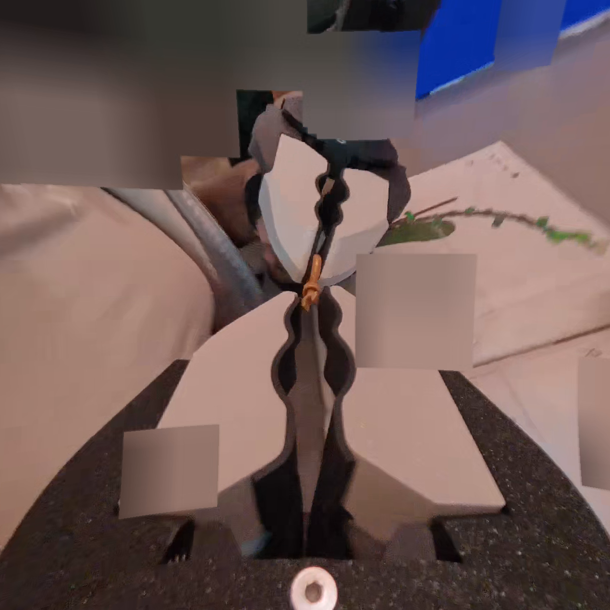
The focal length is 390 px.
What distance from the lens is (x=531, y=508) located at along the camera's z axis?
0.06 metres

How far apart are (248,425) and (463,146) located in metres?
0.34

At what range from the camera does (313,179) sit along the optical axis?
0.18 meters

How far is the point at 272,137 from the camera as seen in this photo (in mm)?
198

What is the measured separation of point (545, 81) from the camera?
359 millimetres

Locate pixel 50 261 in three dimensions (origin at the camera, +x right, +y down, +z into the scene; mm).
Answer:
(-124, -21, 195)

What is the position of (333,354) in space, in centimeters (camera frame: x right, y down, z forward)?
(0.8, 1.3, 10.2)

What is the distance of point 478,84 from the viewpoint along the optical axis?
41.0 cm

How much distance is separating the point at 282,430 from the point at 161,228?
0.715ft

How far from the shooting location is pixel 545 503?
2.40 inches

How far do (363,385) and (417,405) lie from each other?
0.01 meters

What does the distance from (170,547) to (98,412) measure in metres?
0.13

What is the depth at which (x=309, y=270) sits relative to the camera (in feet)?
0.50

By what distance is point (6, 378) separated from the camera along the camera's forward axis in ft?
0.51

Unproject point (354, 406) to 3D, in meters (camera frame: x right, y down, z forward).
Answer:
(0.011, 0.022, 0.080)

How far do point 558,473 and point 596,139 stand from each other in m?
0.30

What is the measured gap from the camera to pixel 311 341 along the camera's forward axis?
0.24 metres
